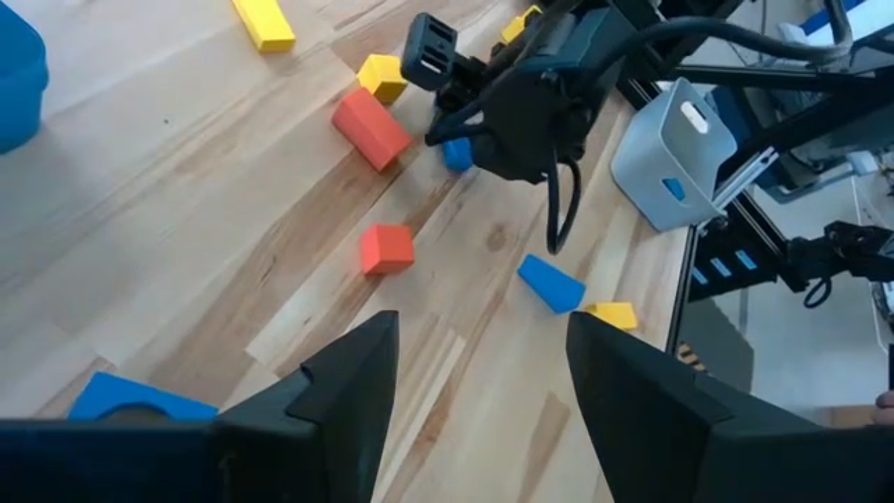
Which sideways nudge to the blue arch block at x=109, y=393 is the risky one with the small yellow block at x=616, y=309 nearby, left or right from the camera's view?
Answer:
Right.
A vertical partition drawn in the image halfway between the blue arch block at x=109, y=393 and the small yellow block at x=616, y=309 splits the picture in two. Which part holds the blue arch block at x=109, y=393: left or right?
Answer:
Left.
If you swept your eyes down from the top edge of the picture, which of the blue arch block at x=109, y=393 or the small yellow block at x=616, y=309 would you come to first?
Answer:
The small yellow block.
